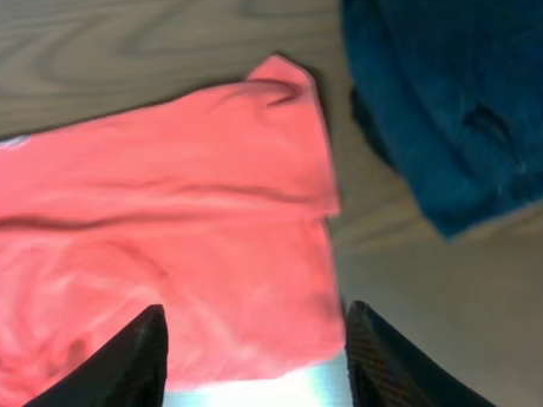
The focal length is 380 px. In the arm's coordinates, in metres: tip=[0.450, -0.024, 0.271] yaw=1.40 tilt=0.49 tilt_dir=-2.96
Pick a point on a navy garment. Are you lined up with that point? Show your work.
Navy garment: at (491, 63)
Where the gripper would land: (307, 237)
Offset right in the picture ≈ 0.129 m
Offset up in the picture ≈ 0.130 m
Picture right, in the arm's axes = (cos(yaw), sin(yaw)) = (cos(1.40), sin(1.40)) = (0.170, 0.985)
Picture up, in the arm's axes = (-sin(yaw), cos(yaw)) = (-0.985, 0.170)
Move = offset right × picture right + offset up × picture up = 0.129 × (0.170, 0.985) + 0.130 × (-0.985, 0.170) = (-0.106, 0.149) m
Target = tip + move = (0.450, -0.024) + (-0.106, 0.149) = (0.344, 0.125) m
Distance to move = √((-0.106)² + 0.149²) = 0.183 m
Lined up (within 0.02 m)? 0.183 ≥ 0.02, so no
